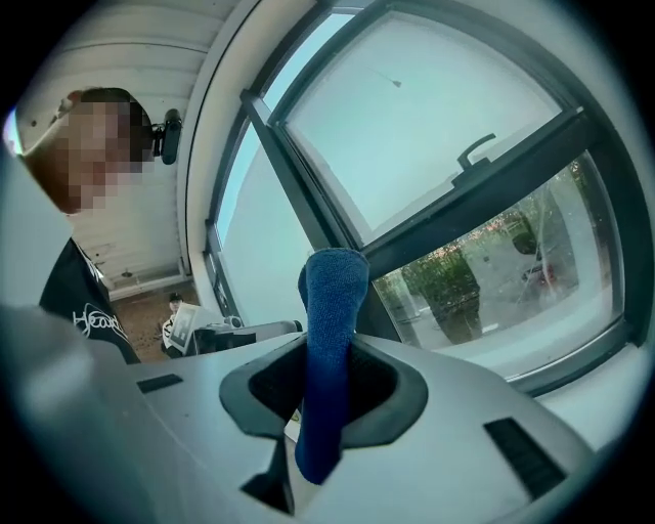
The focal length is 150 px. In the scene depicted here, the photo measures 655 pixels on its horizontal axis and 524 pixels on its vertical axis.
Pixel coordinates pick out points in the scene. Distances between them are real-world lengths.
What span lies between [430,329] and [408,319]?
0.084 m

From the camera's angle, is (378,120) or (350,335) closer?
(350,335)

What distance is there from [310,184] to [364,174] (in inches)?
7.66

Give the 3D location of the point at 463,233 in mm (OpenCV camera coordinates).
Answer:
(312, -60, 288)

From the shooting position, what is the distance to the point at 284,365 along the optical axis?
71 mm

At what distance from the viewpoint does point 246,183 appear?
3.372 feet

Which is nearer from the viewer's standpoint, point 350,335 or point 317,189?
point 350,335

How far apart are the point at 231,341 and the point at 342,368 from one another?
0.456 feet

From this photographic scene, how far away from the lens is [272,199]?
82.7 centimetres

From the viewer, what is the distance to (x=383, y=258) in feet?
1.406

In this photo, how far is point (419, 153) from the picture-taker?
13.58 inches

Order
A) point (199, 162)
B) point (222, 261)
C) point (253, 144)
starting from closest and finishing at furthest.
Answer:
point (253, 144), point (199, 162), point (222, 261)

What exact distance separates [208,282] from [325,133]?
3.159 metres

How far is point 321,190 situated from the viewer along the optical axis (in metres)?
0.525

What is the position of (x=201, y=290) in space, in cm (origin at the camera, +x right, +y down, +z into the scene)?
(-235.2, 56.6, 237.1)

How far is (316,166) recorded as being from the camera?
0.555 meters

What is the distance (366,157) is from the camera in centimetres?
44.4

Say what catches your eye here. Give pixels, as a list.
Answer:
- window glass [419,132]
